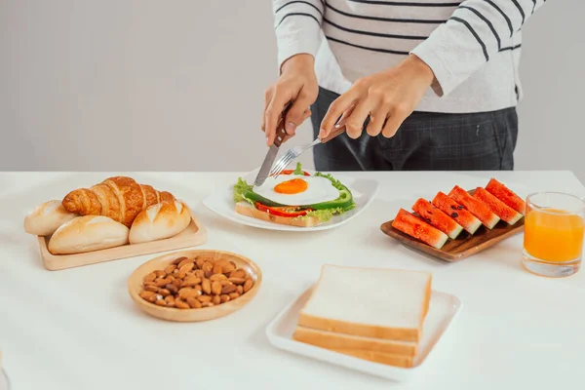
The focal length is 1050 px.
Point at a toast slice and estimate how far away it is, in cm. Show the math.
Pixel: (369, 302)
Edge pixels: (306, 303), (428, 302)
Span in pixels = sqrt((428 - 306)**2 + (303 - 302)**2) = 122 px
Real span ~ 12.1 cm
Distance = focal length * real span / span in pixels = 1050 * 12.1 / 122 = 104.1 cm
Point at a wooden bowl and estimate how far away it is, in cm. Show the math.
Pixel: (193, 312)
Edge pixels: (129, 292), (261, 282)
Span in pixels = sqrt((261 - 129)**2 + (292 - 282)**2) = 132 px
Real span ~ 13.6 cm
Distance = focal length * real span / span in pixels = 1050 * 13.6 / 132 = 108.2 cm
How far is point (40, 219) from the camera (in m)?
1.249
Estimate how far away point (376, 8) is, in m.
1.555
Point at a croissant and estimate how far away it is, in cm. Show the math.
Pixel: (115, 199)
Edge pixels: (61, 202), (173, 196)
Span in pixels = sqrt((173 - 61)**2 + (202 - 196)**2) = 112 px
Real span ~ 13.4 cm
Distance = focal length * real span / span in pixels = 1050 * 13.4 / 112 = 125.6 cm
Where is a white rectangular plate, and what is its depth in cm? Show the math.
Pixel: (428, 341)
Edge pixels: (270, 341), (444, 333)
Span in pixels = sqrt((444 - 270)**2 + (341 - 333)**2) = 174 px
Real span ~ 17.2 cm
Distance = focal length * real span / span in pixels = 1050 * 17.2 / 174 = 103.8 cm
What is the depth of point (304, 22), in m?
1.566
